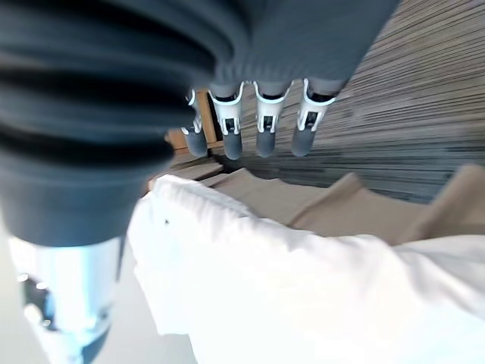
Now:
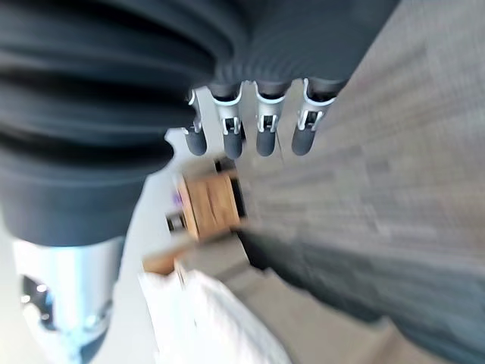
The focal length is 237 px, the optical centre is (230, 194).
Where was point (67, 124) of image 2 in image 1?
on the gripper
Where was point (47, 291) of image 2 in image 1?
on the gripper
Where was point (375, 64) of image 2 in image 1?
out of view
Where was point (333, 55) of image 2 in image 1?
on the gripper
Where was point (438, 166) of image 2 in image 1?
[419, 24]
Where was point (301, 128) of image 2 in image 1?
on the gripper
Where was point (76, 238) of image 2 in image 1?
on the gripper
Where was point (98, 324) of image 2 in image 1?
on the gripper
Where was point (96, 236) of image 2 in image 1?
on the gripper
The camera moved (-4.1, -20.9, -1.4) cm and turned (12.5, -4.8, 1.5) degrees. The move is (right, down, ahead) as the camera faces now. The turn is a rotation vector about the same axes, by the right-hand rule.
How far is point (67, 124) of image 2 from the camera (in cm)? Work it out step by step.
In image 1: it moves with the camera, so can't triangulate
Depth by eye ≈ 5.2 cm
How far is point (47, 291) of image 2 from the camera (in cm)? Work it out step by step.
In image 1: it moves with the camera, so can't triangulate
Depth by eye ≈ 8.7 cm
